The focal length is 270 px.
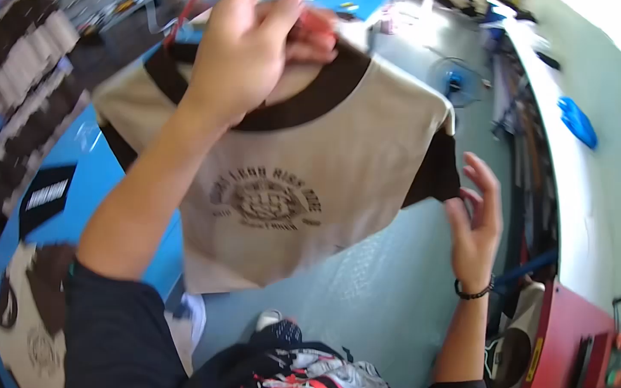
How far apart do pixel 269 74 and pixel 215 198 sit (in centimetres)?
25.7

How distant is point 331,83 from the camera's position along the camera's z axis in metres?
0.228

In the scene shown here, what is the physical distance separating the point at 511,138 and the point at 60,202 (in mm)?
3074

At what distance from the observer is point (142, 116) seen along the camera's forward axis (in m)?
0.236

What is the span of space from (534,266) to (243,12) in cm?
186.6

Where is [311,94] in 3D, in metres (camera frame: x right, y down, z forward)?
(0.002, -0.095, 0.239)

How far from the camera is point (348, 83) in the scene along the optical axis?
0.226 m

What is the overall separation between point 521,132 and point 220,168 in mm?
2486

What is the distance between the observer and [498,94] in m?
2.110

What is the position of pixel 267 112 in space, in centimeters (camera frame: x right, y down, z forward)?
(-4.3, -8.3, 25.8)

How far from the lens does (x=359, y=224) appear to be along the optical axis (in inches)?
16.94

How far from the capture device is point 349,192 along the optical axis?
0.348 m

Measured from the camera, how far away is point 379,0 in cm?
174.7

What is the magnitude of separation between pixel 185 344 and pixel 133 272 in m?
0.577

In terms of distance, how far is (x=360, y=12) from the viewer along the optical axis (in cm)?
148.8

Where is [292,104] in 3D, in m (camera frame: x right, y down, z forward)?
(-0.017, -0.088, 0.250)

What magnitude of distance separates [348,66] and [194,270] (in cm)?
64.6

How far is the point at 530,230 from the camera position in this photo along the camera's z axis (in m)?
1.234
